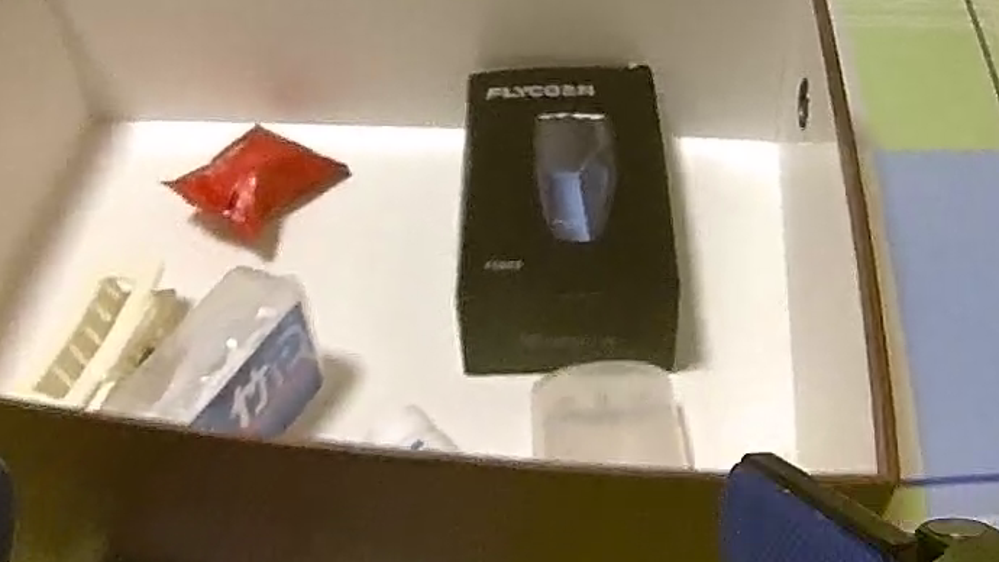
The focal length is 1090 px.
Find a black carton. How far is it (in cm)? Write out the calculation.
Pixel: (568, 215)
Edges: (462, 222), (672, 217)
Span in the image = sqrt((672 - 462)**2 + (222 - 217)**2) = 210 px
Physical span ~ 7.7 cm
Depth = focal length * physical span / span in the image = 1090 * 7.7 / 210 = 40.0 cm
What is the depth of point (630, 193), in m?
0.39
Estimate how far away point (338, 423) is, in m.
0.39
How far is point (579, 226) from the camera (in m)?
0.38
